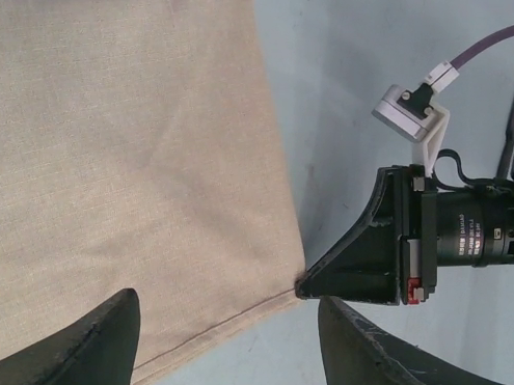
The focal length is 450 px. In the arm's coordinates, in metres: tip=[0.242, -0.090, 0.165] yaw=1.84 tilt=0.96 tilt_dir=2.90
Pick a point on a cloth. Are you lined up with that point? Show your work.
Cloth: pixel (62, 127)
Spot straight below the gripper: (84, 262)
Offset right in the image ≈ -0.012 m
Offset up in the image ≈ 0.082 m
Image right, in the arm's axes = (cos(yaw), sin(yaw)) = (cos(1.84), sin(1.84)) = (-0.266, 0.964)
Image up, in the arm's axes = (-sin(yaw), cos(yaw)) = (-0.964, -0.266)
Move = offset right * image right + offset up * image up = -0.012 * (-0.266, 0.964) + 0.082 * (-0.964, -0.266) = (-0.076, -0.033) m
New position = tip + move = (0.242, -0.090) + (-0.076, -0.033) = (0.166, -0.123) m
Distance to move = sqrt((-0.076)^2 + (-0.033)^2) = 0.083 m
Lined up (within 0.02 m)? 0.083 >= 0.02, so no
